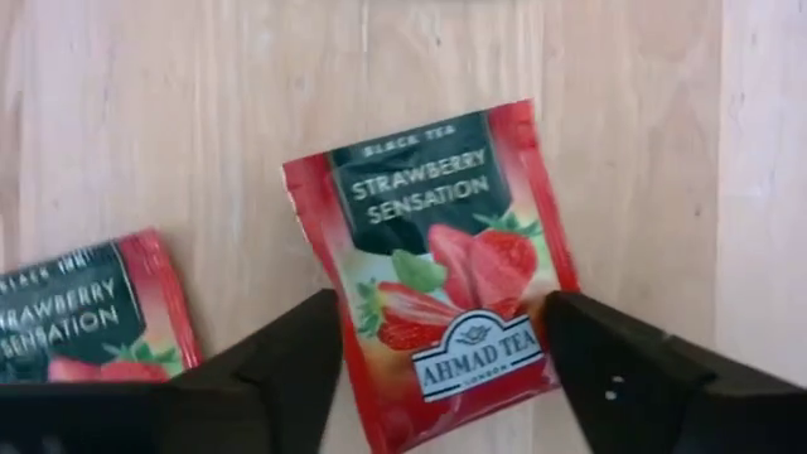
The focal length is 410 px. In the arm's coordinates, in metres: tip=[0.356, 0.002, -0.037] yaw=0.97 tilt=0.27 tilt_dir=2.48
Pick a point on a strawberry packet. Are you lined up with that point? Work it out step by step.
Strawberry packet: at (424, 202)
Spot straight below the gripper: (445, 295)
Error right in the picture ≈ -0.007 m
Error up in the picture ≈ 0.026 m
Picture right, in the arm's axes = (cos(yaw), sin(yaw)) = (cos(0.97), sin(0.97)) = (0.565, 0.825)
Picture up, in the arm's axes = (-sin(yaw), cos(yaw)) = (-0.825, 0.565)
Move = error right * picture right + error up * picture up = -0.007 * (0.565, 0.825) + 0.026 * (-0.825, 0.565) = (-0.025, 0.009) m
Target = tip + move = (0.356, 0.002) + (-0.025, 0.009) = (0.331, 0.011) m
Distance to move = sqrt((-0.025)^2 + 0.009^2) = 0.027 m
Lined up (within 0.02 m)? 0.027 >= 0.02, so no
